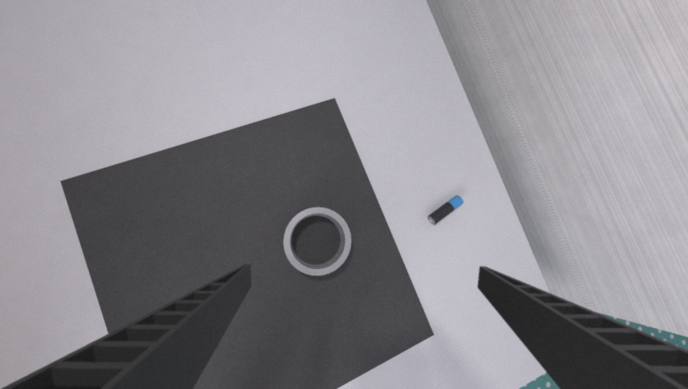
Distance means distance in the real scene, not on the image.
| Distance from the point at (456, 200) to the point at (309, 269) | 26.7 centimetres |
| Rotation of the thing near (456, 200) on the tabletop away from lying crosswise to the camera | 34° |
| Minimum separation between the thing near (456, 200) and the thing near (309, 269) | 14.3 centimetres |
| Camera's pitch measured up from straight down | 12° |
